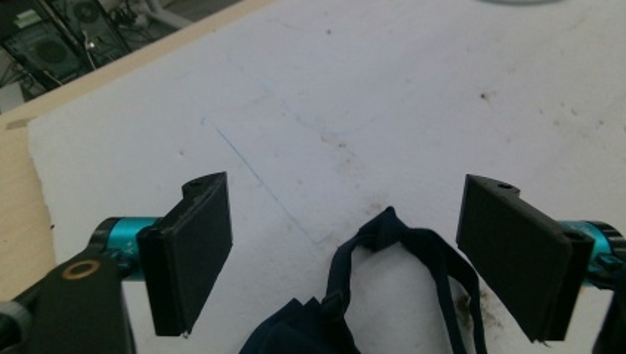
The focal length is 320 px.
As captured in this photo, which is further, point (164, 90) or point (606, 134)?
point (164, 90)

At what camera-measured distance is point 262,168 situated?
22.6cm

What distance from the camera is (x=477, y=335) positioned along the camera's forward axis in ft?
0.49

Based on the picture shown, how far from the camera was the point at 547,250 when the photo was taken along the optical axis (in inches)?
2.66

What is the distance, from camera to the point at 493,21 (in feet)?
0.96

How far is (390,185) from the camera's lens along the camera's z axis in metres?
0.21

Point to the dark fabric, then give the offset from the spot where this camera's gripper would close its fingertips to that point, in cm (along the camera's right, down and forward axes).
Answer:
(309, 331), offset (-1.1, 6.4, 3.4)

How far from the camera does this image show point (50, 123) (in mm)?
281

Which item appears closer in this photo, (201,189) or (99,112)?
(201,189)

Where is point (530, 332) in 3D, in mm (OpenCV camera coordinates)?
(49, 35, 71)

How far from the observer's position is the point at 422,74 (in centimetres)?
26.2

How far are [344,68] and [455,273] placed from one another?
189mm

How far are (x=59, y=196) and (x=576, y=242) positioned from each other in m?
0.29

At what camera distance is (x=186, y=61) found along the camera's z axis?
31.1 cm

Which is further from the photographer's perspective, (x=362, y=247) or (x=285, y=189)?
(x=285, y=189)

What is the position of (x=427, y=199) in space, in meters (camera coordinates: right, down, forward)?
(0.070, 0.014, 0.197)

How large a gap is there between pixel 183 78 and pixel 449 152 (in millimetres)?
238

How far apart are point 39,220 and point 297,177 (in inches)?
7.65
